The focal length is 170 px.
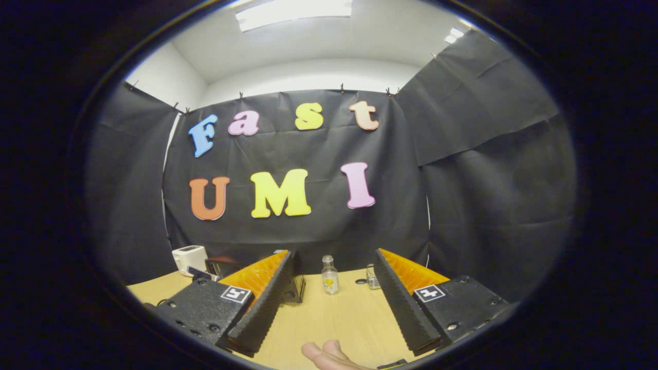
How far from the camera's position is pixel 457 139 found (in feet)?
2.165

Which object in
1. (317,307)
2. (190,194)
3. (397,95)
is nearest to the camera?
(317,307)

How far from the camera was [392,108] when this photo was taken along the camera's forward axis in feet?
3.532

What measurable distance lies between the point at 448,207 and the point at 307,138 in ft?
3.227

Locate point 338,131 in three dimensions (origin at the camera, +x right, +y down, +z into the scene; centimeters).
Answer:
(5.9, -42.8, 101.8)

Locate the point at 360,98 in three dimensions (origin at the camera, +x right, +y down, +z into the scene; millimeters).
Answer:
(242, -801, 1091)

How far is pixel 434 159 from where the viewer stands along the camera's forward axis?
33.75 inches

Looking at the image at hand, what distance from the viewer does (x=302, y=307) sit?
44.0cm

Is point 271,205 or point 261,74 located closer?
point 271,205

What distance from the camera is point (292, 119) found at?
1.003 m

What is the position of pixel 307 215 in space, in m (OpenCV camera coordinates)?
(-0.123, 0.170, 0.917)

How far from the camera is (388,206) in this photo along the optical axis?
0.968 m

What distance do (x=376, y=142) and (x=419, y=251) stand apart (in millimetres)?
872

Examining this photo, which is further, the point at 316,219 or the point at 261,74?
the point at 261,74

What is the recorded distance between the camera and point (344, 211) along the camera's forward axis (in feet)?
3.041

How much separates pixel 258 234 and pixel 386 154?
966mm

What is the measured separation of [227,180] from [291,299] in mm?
820

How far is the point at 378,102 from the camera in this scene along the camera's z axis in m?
1.090

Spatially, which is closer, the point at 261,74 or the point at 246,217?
the point at 246,217

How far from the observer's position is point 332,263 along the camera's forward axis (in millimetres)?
571

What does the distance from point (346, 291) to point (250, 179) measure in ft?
2.781

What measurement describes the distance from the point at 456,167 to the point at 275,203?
1.042 m

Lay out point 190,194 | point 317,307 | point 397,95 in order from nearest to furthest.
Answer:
point 317,307, point 190,194, point 397,95
